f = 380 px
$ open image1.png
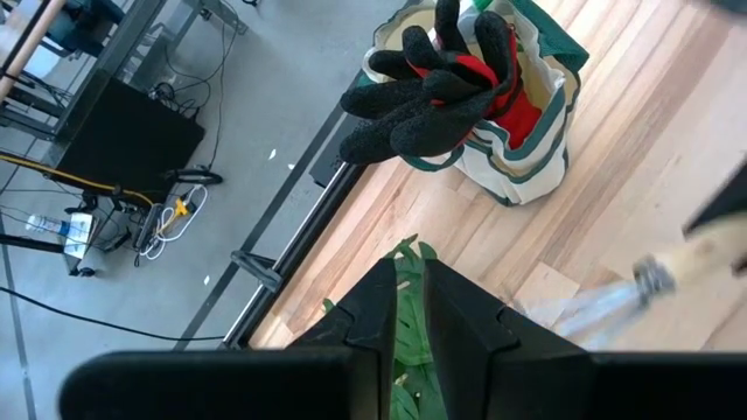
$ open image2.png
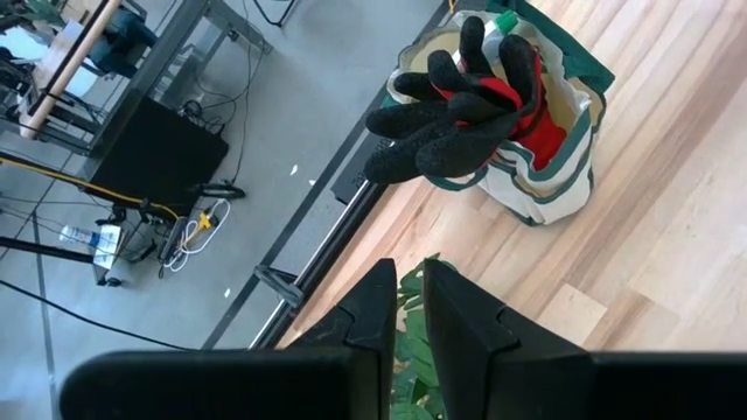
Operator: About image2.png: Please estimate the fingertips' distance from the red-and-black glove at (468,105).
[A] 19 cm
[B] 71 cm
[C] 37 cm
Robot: [A] 19 cm
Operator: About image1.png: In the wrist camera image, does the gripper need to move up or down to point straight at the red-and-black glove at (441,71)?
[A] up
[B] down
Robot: [A] up
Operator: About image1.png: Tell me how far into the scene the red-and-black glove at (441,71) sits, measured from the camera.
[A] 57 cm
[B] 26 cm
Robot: [B] 26 cm
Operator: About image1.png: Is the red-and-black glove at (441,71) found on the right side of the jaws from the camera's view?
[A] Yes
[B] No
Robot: [A] Yes
